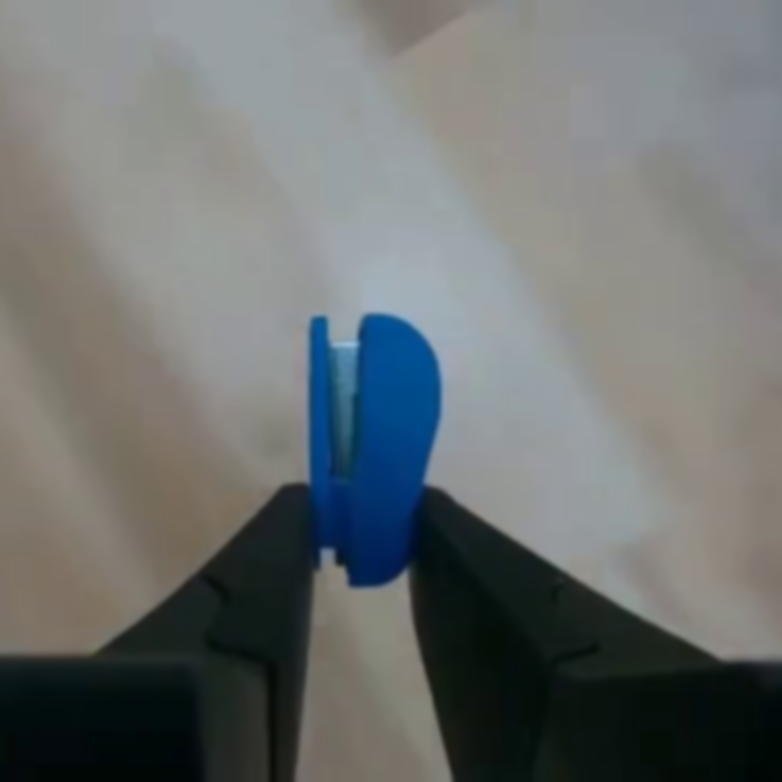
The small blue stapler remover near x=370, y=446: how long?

Approx. 1.5 in.

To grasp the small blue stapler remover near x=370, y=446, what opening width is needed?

Approx. 0.7 in.

